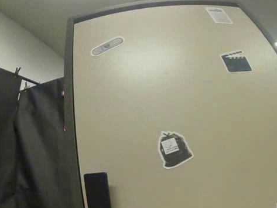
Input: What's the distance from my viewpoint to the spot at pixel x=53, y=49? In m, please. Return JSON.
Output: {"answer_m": 2.711}
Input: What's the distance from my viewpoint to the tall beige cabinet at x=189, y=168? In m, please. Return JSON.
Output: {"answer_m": 0.208}
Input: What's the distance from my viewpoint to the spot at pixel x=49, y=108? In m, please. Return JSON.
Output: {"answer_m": 1.257}
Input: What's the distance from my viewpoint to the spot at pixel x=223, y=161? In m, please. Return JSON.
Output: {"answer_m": 0.205}
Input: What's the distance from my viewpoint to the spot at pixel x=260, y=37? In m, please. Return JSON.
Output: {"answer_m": 0.276}
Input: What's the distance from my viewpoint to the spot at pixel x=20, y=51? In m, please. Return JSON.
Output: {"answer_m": 1.877}
